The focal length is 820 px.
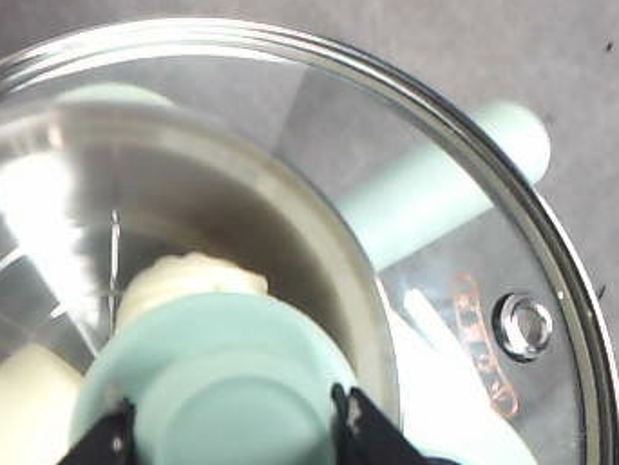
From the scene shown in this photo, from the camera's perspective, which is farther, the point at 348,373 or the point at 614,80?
the point at 614,80

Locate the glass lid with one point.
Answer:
(190, 335)

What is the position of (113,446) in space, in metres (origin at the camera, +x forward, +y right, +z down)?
(0.102, -0.025, 0.027)

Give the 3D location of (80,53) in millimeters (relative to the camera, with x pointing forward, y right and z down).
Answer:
(150, -43, -34)

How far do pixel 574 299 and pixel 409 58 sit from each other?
259 mm

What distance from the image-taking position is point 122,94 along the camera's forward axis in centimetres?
15.9

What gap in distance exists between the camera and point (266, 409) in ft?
0.349

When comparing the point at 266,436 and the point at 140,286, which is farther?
the point at 140,286

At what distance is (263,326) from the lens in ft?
0.383

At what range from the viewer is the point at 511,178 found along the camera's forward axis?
165mm

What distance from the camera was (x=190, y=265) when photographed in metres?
0.189

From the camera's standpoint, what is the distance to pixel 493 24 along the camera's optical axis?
0.416 meters

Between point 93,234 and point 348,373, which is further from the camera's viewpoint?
point 93,234

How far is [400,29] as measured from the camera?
0.404 m

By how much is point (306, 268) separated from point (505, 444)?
165 mm

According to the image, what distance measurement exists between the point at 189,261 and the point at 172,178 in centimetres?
2.3

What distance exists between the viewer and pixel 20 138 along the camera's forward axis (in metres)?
0.156
